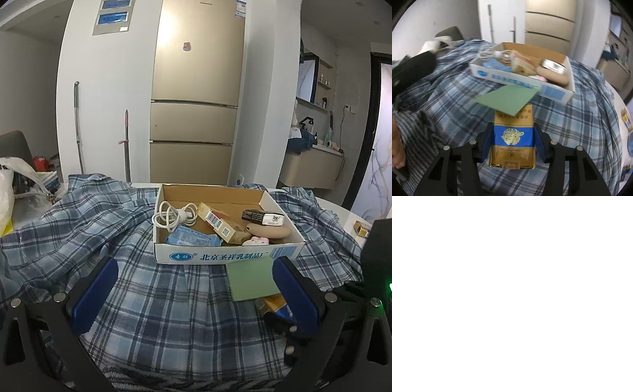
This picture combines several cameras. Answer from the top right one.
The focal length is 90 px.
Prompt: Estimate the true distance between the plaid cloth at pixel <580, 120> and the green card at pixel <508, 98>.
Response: Approximately 15.3 cm

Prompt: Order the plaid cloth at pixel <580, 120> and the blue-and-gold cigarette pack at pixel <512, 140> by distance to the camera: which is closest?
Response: The blue-and-gold cigarette pack

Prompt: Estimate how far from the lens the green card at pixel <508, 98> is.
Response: Approximately 13.7 cm

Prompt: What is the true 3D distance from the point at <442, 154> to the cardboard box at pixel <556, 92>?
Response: Approximately 18.9 cm

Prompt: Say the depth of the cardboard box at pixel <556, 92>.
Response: Approximately 16.0 cm

